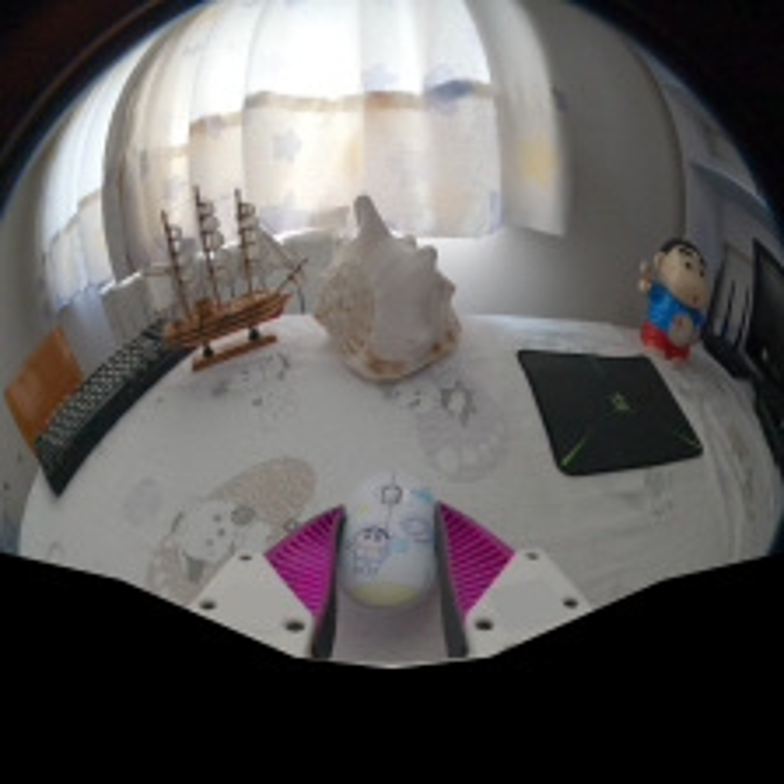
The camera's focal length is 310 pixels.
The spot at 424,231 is 0.11 m above the table.
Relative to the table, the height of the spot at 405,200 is 0.17 m.
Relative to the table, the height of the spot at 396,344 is 0.04 m.
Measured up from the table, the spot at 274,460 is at 0.00 m.
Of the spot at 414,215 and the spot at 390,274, the spot at 414,215 is higher.
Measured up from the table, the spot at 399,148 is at 0.28 m.
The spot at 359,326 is 0.05 m above the table.
